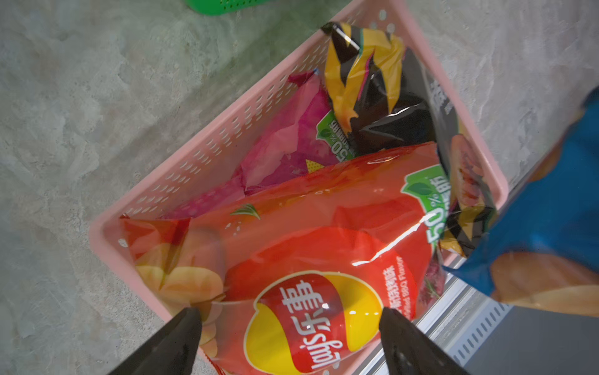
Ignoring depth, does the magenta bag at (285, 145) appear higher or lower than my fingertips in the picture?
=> higher
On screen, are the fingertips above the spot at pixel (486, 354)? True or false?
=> true
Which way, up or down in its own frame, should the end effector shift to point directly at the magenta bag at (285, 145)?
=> up
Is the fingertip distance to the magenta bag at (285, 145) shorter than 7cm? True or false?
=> false
